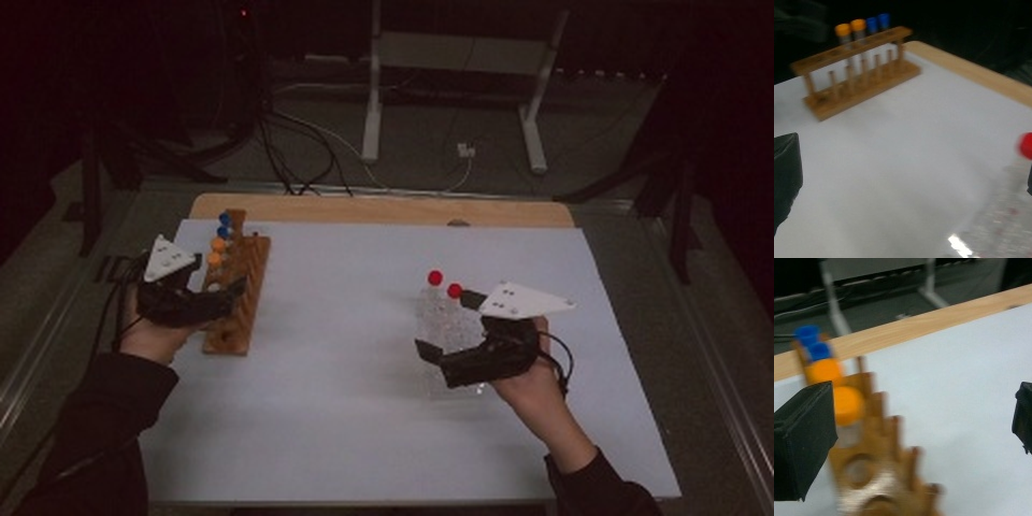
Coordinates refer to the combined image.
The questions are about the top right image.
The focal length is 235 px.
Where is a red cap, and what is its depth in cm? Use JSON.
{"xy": [1030, 144], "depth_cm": 17.2}
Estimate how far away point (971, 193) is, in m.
0.287
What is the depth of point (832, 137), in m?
0.370
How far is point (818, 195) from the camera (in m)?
0.294
